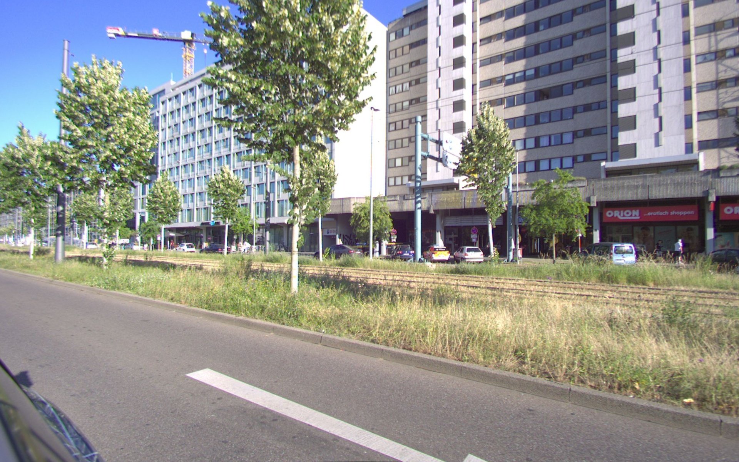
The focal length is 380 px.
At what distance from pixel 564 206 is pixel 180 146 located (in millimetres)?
69932

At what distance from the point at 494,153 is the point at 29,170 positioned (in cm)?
2269

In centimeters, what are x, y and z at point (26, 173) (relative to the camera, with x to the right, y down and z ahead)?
(-1772, -290, 2019)

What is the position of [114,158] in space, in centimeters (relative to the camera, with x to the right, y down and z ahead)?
(-830, -230, 1279)

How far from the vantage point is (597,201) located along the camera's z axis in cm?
3184

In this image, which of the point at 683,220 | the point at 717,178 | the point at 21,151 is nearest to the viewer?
the point at 21,151

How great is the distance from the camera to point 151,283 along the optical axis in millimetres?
9727

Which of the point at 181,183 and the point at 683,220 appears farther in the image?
the point at 181,183

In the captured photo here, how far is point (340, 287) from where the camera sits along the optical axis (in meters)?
8.90

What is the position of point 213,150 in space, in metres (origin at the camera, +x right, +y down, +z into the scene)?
(-26.63, -13.67, 67.95)

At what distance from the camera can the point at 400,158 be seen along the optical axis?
191ft

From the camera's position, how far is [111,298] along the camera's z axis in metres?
9.28

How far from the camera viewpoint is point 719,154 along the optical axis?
36127 millimetres

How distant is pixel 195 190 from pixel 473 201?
5394cm

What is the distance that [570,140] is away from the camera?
43951 millimetres

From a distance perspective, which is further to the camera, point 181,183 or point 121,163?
point 181,183

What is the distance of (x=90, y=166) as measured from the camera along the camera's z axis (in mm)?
13401

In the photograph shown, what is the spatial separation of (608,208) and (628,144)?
1147cm

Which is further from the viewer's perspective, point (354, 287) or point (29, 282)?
point (29, 282)

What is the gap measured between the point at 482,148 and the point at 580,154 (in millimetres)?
32134

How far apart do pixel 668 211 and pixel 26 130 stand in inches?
1658

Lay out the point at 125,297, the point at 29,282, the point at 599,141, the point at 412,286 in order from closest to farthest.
the point at 125,297, the point at 412,286, the point at 29,282, the point at 599,141

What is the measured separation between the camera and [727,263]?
473 inches
